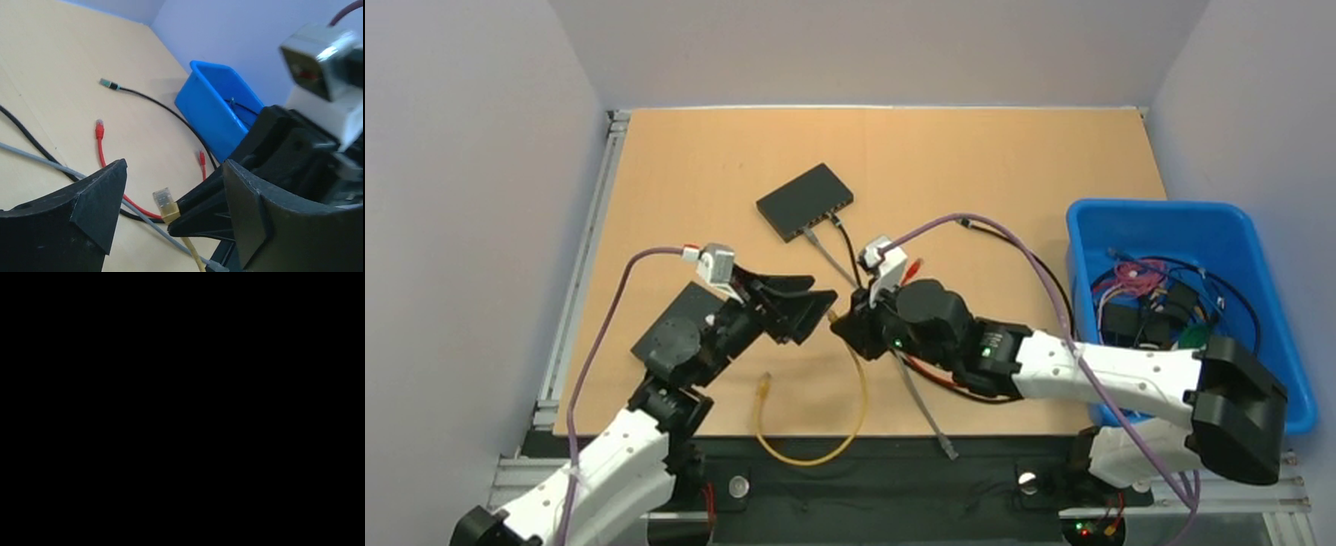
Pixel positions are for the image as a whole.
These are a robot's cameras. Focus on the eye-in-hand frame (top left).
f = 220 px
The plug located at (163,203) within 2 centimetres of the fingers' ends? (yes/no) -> No
